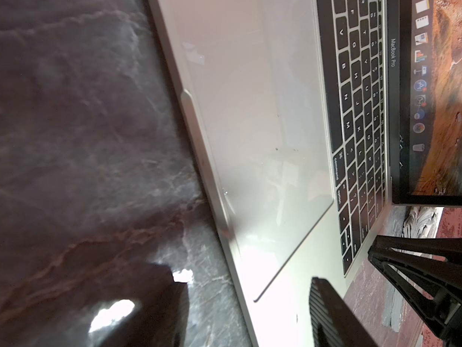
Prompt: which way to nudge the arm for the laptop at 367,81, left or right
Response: Right

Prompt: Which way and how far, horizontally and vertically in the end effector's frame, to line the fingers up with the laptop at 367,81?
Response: 0.091 m right, 0.044 m up

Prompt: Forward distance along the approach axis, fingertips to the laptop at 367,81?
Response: 0.132 m

